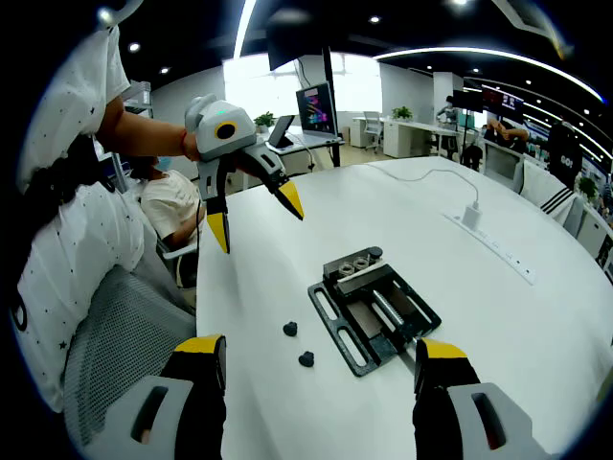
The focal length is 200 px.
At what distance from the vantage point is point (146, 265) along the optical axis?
0.788 ft

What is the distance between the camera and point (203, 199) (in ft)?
0.722

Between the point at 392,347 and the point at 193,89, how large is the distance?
4.772 metres

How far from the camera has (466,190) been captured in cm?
56.6

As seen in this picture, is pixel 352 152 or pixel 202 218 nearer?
pixel 202 218

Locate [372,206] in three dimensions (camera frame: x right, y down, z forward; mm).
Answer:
(142, -93, 492)

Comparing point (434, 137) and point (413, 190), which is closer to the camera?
point (413, 190)

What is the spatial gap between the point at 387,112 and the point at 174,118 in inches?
195.77

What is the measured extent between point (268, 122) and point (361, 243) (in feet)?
9.779

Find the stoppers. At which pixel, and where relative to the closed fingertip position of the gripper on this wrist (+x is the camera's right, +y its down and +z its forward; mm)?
(289, 330), offset (-37, 47, 113)

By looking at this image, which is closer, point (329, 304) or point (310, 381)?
point (310, 381)

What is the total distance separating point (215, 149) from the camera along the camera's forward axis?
21.4 centimetres

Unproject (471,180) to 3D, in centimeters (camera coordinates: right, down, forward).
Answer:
(66.5, -26.9, 65.0)

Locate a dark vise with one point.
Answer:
[375,304]

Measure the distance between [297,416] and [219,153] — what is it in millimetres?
326

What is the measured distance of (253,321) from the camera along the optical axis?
10.28 inches

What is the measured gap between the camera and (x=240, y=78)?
292.4 centimetres

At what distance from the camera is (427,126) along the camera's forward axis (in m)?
3.080

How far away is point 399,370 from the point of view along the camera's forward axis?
0.620ft
